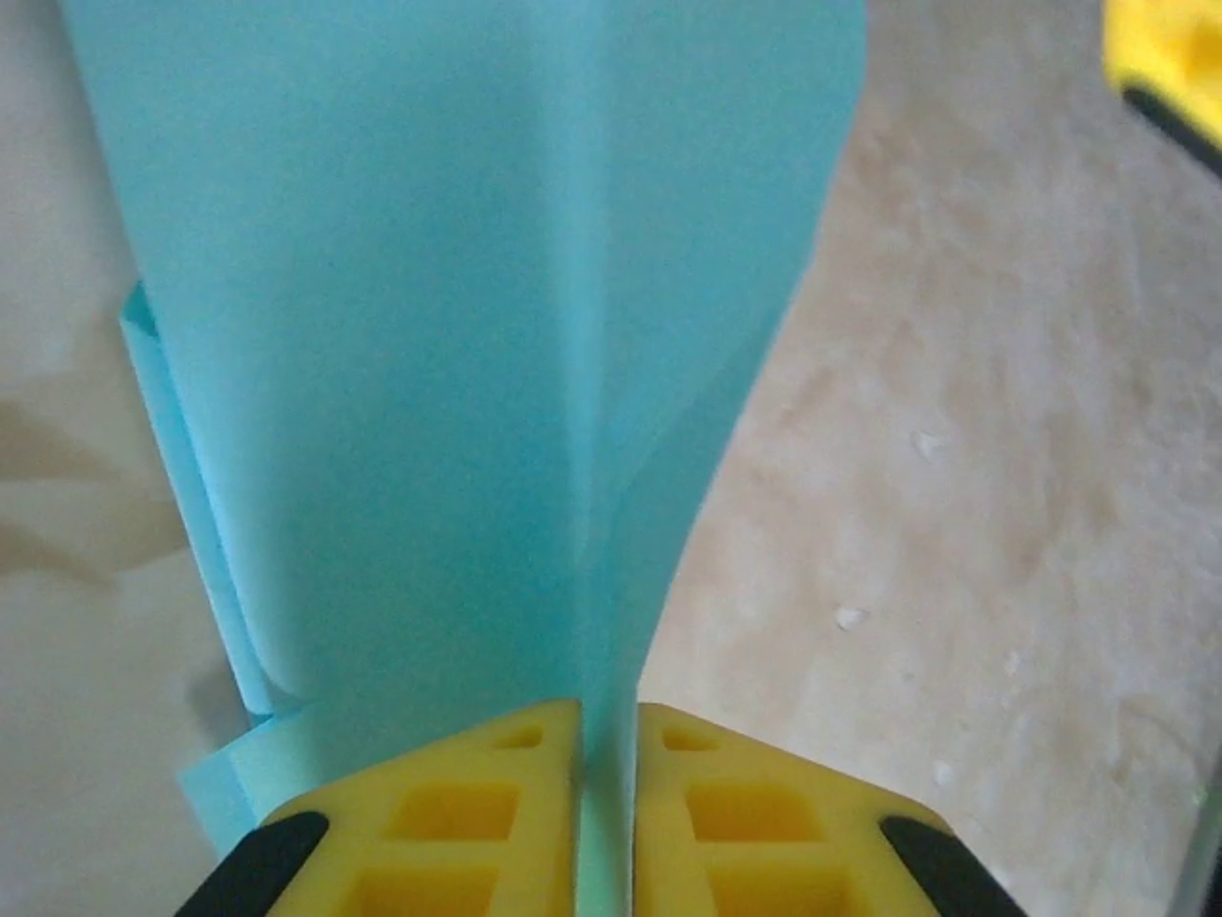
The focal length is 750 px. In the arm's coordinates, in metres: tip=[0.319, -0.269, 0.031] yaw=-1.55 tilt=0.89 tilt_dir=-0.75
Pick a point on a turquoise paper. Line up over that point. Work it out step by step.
Turquoise paper: at (472, 253)
Spot straight below the gripper: (530, 718)
Offset right in the picture ≈ -0.017 m
Offset up in the picture ≈ 0.061 m
Picture right, in the arm's axes = (cos(yaw), sin(yaw)) = (cos(-1.55), sin(-1.55)) = (0.021, -1.000)
Picture up, in the arm's axes = (-sin(yaw), cos(yaw)) = (1.000, 0.021)
Move = offset right * picture right + offset up * picture up = -0.017 * (0.021, -1.000) + 0.061 * (1.000, 0.021) = (0.061, 0.018) m
New position = tip + move = (0.319, -0.269) + (0.061, 0.018) = (0.380, -0.251) m
Length of the move = sqrt(0.061^2 + 0.018^2) = 0.064 m
Lined up before the move (within 0.02 m)? 0.064 >= 0.02, so no
